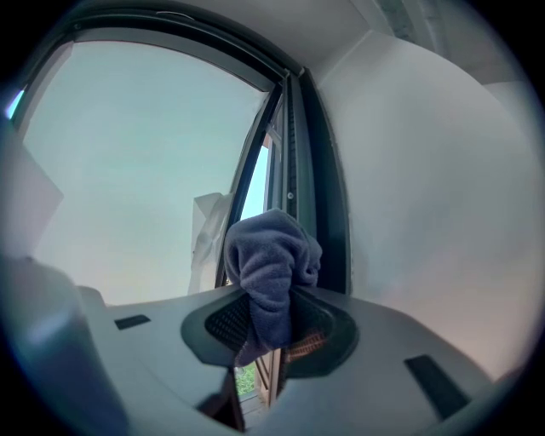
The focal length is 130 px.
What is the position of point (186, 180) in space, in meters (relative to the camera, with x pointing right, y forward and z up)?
(-0.193, 0.250, 0.082)

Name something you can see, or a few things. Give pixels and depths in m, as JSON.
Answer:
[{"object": "bunched purple-grey cloth", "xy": [270, 263], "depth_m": 0.089}]

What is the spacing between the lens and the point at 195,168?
0.841 feet

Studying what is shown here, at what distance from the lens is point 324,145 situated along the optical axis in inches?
6.55

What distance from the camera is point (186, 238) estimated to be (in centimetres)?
26.2

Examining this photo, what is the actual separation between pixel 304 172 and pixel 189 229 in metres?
0.270

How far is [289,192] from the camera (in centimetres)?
14.5

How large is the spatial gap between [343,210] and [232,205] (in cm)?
21.6

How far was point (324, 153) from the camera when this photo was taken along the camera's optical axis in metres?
0.163

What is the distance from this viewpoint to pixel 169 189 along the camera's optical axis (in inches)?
9.06

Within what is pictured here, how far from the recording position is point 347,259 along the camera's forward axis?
118 millimetres

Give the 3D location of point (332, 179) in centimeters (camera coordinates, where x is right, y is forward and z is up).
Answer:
(7.4, 14.9, 4.8)

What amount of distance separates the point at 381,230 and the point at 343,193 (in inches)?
2.36

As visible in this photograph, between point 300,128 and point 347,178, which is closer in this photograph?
point 347,178

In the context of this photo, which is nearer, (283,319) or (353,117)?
(283,319)

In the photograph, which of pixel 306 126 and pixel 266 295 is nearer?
pixel 266 295

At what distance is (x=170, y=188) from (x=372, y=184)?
0.351 m

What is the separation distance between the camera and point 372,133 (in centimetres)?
12.2
